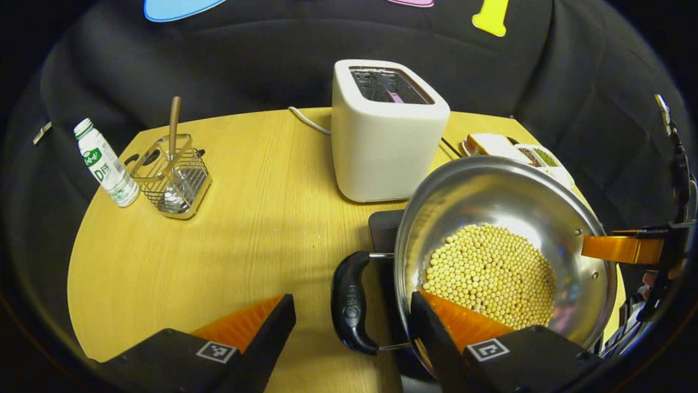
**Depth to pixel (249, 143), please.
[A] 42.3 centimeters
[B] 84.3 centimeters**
A

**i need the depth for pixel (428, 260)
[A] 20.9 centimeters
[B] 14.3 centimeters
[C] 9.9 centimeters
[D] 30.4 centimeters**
A

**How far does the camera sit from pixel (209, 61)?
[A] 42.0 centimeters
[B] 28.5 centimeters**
A

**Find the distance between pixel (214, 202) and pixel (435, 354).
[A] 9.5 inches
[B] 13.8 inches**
B

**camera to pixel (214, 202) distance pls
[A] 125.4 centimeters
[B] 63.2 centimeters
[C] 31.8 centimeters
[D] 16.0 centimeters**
C

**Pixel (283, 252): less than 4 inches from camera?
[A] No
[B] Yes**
A

